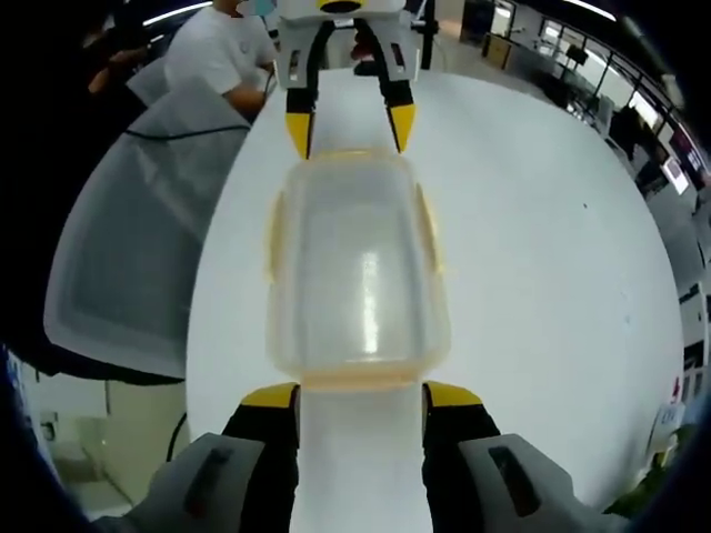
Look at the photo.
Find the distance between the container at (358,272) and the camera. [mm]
about 221 mm
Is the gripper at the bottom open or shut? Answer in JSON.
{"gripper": "open"}
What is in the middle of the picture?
A translucent plastic container
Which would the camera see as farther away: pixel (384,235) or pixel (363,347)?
pixel (384,235)
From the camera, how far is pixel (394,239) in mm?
about 236 mm
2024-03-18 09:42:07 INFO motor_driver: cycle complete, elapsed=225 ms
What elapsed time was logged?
The logged elapsed time was 225 ms.
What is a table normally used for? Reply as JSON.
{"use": "holding things on a flat surface"}
